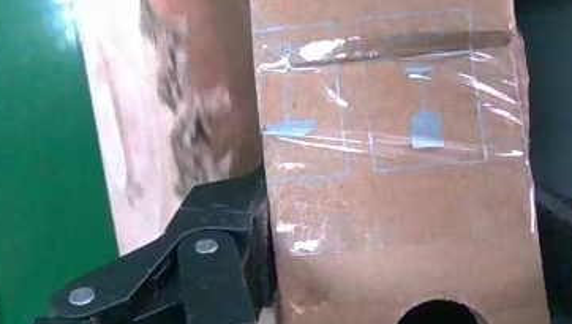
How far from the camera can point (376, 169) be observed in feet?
0.458

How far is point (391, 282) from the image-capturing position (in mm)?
139

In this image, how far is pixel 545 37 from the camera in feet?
0.966

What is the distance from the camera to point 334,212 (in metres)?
0.141

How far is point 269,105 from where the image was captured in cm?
14.3

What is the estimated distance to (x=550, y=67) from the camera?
0.295 meters

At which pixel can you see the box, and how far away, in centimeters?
[394, 138], 13.9 centimeters

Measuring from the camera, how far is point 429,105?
0.139 metres

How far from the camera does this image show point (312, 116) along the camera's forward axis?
0.141 meters
